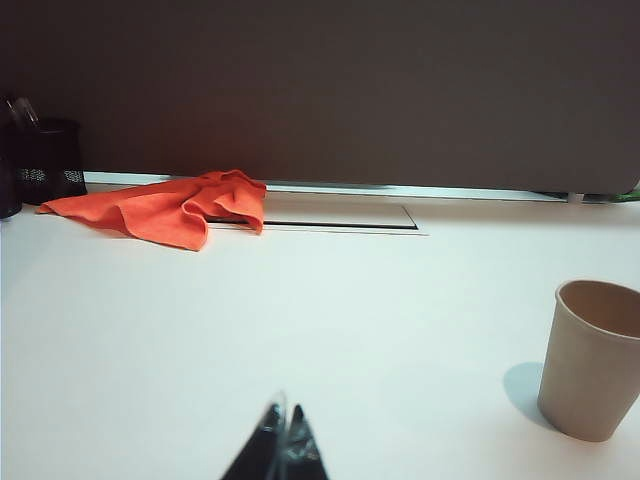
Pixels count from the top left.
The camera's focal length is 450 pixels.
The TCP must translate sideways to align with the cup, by 6.8 inches right.
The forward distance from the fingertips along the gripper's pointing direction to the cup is 6.0 inches.
